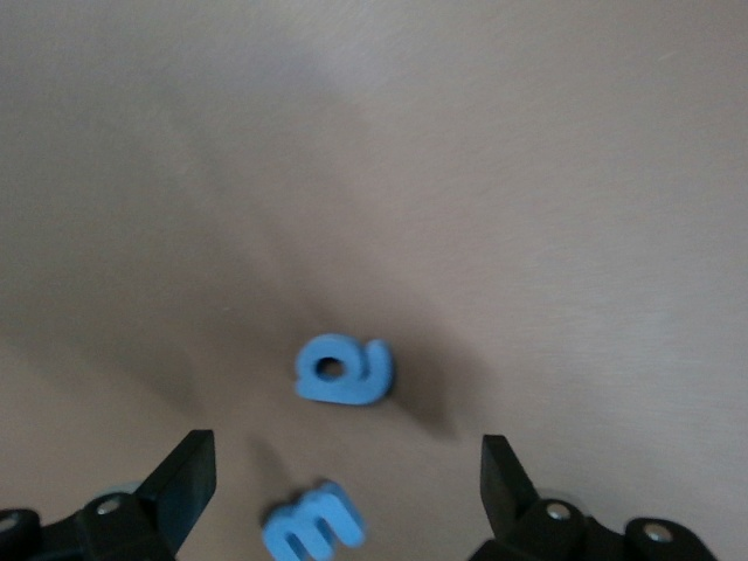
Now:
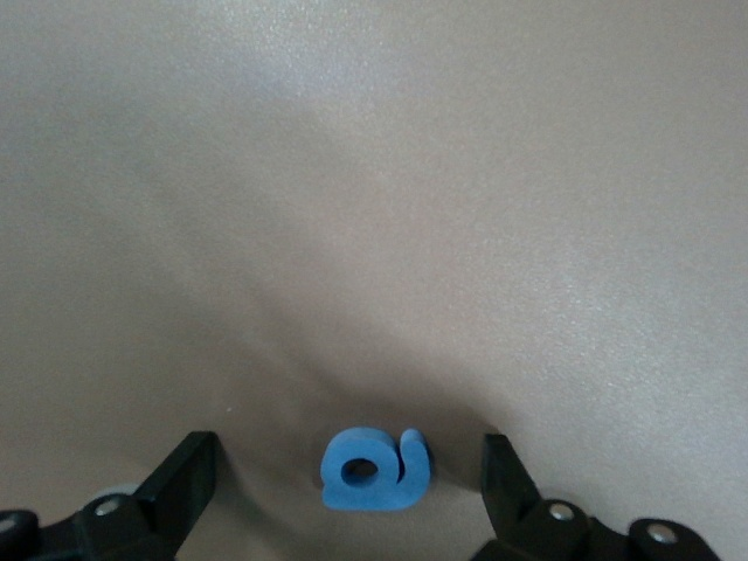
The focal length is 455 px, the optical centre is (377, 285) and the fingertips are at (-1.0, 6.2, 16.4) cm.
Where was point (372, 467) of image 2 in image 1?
[340, 366]
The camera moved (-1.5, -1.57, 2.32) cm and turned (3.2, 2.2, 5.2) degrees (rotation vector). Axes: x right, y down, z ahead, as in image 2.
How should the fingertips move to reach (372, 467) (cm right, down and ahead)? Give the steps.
Same point in image 1: (340, 366)
Lens distortion: small
With the camera's turn undone = (340, 366) rotated by (-3.2, -2.2, -5.2) degrees = (331, 397)
Shift in y = 397 - 467 = -70 px
Pixels from centre = 397 - 285 = 112 px
Depth = (focal length × move down - pixels from centre × move ahead) / shift = (455 × (-1.57) - 112 × 2.32) / (-70) = (-714.35 - 259.84) / (-70) = -974.19 / (-70) = 13.9 cm
Right of the camera = (x - centre x) × depth / focal length = (372 - 377) × 13.9 / 455 = -0.2 cm
Down from the camera = (y - centre y) × depth / focal length = (467 - 285) × 13.9 / 455 = 5.6 cm
From the fingertips = (right, down, depth) - fingertips = (-0.2, 5.6, 13.9) - (-1.0, 6.2, 16.4) = (0.8, -0.6, -2.5) cm
Between the fingers? yes
